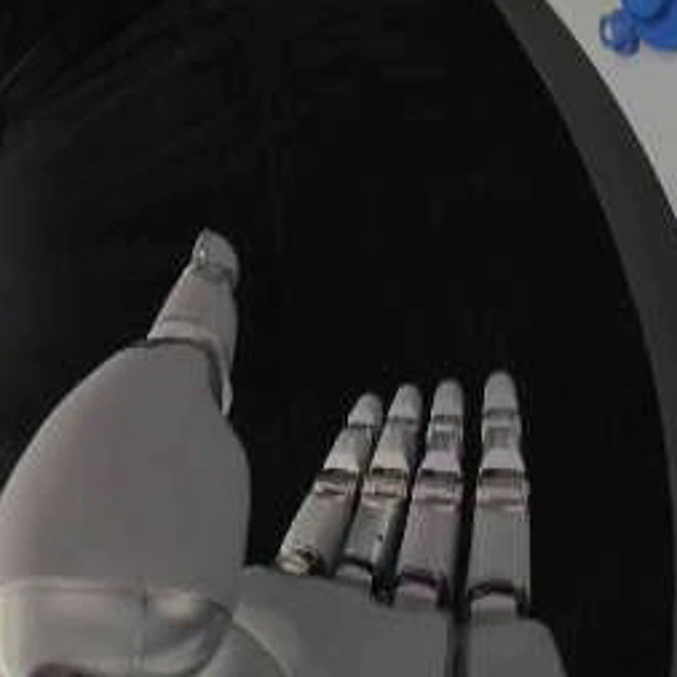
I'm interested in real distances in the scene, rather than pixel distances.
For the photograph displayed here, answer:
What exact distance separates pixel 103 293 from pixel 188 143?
39.3 centimetres

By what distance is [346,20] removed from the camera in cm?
85.8

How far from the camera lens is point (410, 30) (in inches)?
32.24

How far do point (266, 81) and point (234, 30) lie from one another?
9.83 inches

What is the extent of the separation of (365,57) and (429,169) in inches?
12.86

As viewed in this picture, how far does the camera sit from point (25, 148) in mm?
1028

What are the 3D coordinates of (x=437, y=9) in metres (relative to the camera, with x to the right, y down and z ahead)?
(0.297, -0.692, 0.814)

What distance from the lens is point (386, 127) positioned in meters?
0.766

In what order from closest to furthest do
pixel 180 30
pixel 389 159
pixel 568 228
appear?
pixel 568 228 < pixel 389 159 < pixel 180 30

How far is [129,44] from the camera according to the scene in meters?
1.027

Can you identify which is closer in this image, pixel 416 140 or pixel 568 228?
pixel 568 228

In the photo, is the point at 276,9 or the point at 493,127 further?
the point at 276,9

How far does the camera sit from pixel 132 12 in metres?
0.984

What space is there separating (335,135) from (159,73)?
2.148 feet

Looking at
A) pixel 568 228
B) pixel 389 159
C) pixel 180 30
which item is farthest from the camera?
pixel 180 30

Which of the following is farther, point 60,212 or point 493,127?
point 60,212

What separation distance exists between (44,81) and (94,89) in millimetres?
389

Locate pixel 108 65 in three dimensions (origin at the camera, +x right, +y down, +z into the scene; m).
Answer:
(-0.812, -0.851, 1.024)

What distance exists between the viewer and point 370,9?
2.803ft

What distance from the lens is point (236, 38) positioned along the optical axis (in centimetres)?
91.3

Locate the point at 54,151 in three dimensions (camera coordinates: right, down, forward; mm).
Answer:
(-995, -576, 973)

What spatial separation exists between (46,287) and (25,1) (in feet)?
3.067

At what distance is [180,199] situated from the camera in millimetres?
811
